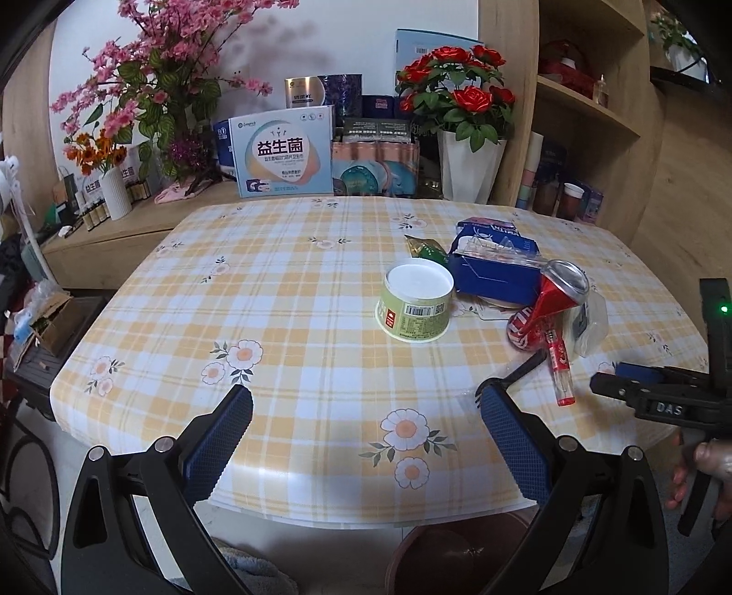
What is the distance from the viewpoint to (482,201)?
25.45 inches

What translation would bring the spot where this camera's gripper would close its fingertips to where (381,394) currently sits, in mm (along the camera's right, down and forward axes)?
(16, 45, 111)

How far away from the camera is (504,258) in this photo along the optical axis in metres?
0.313

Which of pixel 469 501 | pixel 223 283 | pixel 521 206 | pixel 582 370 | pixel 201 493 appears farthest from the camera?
pixel 521 206

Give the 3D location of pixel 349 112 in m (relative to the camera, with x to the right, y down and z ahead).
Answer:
(-0.041, -0.530, 0.648)

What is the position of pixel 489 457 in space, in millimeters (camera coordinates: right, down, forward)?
(103, 127, 191)

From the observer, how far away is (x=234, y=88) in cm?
67.8

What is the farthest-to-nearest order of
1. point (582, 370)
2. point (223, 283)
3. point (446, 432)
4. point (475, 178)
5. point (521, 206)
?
point (521, 206) > point (475, 178) > point (223, 283) > point (582, 370) > point (446, 432)

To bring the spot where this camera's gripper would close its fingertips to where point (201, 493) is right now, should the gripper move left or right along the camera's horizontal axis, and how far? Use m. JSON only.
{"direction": "left", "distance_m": 0.050}

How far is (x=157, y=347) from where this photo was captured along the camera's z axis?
0.871 ft

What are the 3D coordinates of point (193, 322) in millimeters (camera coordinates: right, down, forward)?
(-208, 23, 299)

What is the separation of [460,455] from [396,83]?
921mm

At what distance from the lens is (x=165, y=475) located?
5.1 centimetres

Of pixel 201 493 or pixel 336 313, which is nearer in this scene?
pixel 201 493

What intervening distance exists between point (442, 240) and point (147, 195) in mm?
1146

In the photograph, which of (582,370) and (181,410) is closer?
(181,410)

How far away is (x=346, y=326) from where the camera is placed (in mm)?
303

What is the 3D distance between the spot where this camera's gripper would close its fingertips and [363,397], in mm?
118

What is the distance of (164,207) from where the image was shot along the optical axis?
0.729 m

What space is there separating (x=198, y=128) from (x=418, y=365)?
103.1 cm

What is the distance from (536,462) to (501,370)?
0.706 ft

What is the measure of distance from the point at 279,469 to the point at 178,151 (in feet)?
3.272

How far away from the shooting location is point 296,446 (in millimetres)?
201

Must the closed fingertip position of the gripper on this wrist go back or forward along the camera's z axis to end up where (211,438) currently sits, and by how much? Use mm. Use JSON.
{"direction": "back", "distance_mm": 57}

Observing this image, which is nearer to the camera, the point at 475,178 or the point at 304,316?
the point at 304,316

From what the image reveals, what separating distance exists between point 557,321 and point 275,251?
0.405 meters

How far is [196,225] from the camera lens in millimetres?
509
